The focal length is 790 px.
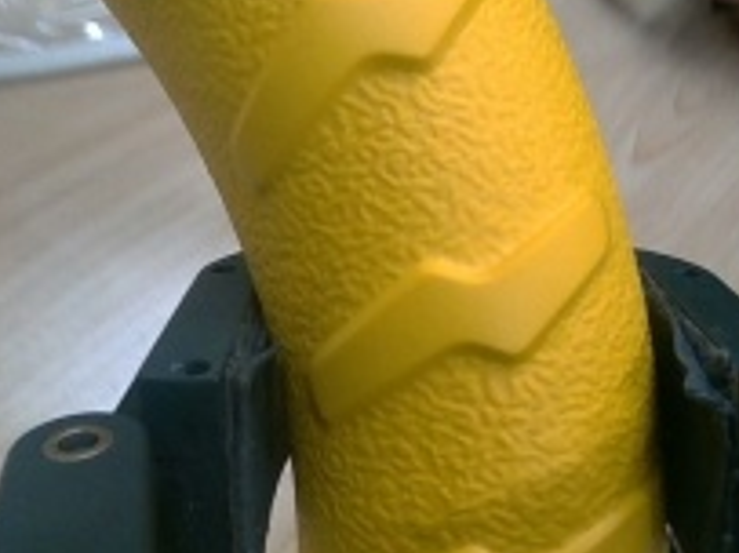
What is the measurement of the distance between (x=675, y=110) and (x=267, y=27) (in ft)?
1.236

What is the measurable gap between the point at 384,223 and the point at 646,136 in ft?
1.129

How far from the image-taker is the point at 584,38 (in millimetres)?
412

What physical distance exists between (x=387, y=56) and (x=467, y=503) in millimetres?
44

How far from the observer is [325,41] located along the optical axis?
0.075 meters

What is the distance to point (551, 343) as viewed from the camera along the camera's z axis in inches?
3.08

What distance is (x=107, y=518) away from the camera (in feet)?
0.211

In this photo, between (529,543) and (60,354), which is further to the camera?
(60,354)

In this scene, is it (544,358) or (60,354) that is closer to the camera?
(544,358)

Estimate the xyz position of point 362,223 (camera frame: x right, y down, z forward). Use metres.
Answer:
(-0.001, -0.005, 0.077)

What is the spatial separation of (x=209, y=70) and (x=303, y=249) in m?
0.020

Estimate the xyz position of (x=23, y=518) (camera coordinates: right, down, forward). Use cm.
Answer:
(-2.8, 2.0, 6.5)

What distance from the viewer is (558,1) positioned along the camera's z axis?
1.381ft

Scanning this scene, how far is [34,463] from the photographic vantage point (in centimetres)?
7.1

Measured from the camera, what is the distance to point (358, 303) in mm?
78

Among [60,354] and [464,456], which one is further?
[60,354]

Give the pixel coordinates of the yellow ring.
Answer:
(449, 252)

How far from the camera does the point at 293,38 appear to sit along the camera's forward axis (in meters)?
0.075
